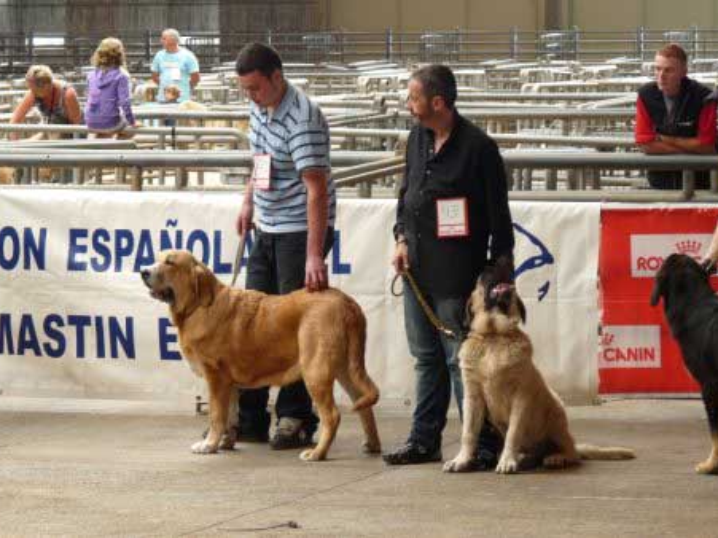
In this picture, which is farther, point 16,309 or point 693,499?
point 16,309

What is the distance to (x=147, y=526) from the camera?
27.5ft

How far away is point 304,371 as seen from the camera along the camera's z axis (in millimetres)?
9872

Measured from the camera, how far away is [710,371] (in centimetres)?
913

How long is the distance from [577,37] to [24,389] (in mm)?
28563

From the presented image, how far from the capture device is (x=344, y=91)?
1114 inches

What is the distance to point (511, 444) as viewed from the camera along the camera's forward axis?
9371 mm

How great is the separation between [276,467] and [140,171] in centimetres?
282

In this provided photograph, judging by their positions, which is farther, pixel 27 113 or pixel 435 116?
pixel 27 113

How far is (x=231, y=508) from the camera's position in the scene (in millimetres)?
8719

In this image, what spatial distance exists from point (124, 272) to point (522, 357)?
2868mm

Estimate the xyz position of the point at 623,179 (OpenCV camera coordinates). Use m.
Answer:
(1.77, -0.60, 14.51)

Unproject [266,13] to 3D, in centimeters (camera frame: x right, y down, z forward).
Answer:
(-196, -542, 4566)

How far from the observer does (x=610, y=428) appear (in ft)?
35.4

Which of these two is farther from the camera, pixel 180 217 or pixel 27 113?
pixel 27 113

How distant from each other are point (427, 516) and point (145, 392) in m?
3.24

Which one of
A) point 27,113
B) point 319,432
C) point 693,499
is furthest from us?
point 27,113

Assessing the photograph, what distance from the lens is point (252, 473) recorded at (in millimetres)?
9595

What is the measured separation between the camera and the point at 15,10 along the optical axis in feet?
149

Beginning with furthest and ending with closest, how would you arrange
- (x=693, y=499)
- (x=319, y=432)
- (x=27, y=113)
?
(x=27, y=113) > (x=319, y=432) > (x=693, y=499)

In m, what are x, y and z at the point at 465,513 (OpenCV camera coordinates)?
(0.42, 0.97, 8.56)

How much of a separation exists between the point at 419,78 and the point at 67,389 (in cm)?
317

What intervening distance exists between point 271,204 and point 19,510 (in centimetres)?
213
